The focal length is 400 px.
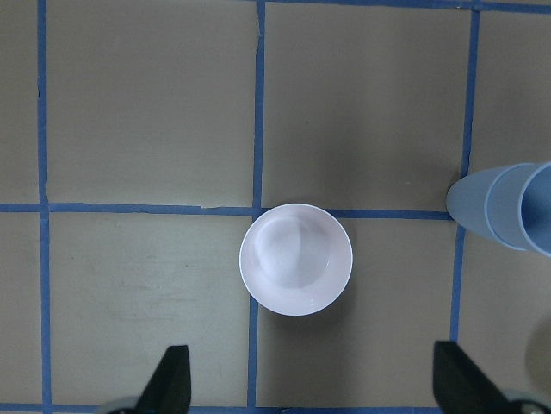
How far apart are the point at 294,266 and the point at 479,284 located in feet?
0.731

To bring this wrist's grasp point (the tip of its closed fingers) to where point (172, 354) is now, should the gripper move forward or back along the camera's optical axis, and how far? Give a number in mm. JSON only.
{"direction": "back", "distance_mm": 22}

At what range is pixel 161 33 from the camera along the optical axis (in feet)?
1.454

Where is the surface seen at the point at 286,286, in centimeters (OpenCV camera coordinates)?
(0.8, 9.4, 46.8)

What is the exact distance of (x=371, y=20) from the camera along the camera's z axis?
44.8cm

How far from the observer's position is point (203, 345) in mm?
470

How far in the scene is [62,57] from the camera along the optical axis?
0.442m

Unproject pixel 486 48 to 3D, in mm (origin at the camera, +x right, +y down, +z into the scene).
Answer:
(238, -180, 455)

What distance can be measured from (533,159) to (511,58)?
12.0 centimetres

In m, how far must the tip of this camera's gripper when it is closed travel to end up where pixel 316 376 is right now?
0.350

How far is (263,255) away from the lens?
1.524 ft

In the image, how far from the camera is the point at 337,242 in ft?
1.473

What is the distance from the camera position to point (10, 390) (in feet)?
1.534

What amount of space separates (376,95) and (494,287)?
0.269 metres

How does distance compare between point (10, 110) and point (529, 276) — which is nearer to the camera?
point (10, 110)

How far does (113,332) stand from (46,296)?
0.285 ft

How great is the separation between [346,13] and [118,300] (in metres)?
0.419

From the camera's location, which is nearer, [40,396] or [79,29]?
[79,29]

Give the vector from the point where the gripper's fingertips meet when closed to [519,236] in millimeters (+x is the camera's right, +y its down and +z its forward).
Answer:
(190, -33, 174)

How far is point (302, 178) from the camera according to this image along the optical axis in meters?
0.460

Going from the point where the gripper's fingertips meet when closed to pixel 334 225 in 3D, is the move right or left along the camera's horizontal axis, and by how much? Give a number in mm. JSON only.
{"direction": "right", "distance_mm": 50}

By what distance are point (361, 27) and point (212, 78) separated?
0.583 feet

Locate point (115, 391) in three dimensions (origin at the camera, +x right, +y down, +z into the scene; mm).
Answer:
(-194, 219, 471)

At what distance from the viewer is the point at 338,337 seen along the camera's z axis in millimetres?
475
